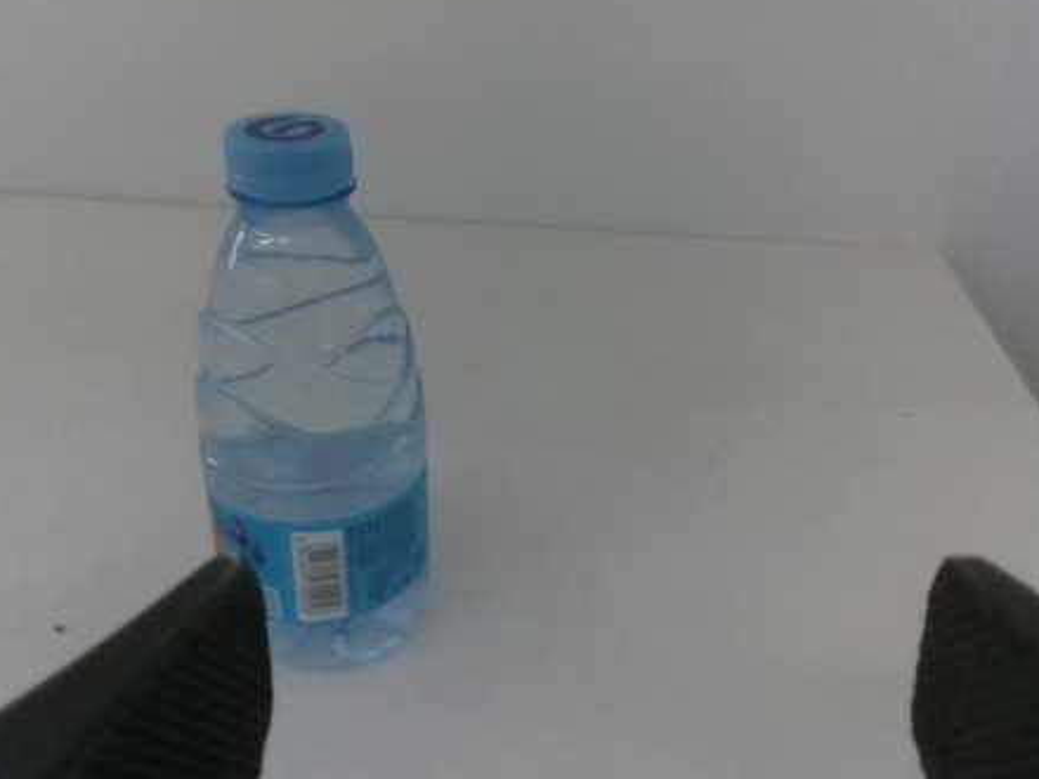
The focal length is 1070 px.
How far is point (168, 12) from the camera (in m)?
0.600
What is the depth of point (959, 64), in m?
0.590
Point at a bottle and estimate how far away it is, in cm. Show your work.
Location: (310, 385)
Endpoints: (196, 401), (419, 379)
Apparent span = √((419 - 196)² + (401 - 379)²) = 224 px
Physical span ≈ 6.3 cm
Distance from the camera = focal length · physical span / apparent span = 1070 · 6.3 / 224 = 30.1 cm
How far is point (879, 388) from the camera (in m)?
0.510
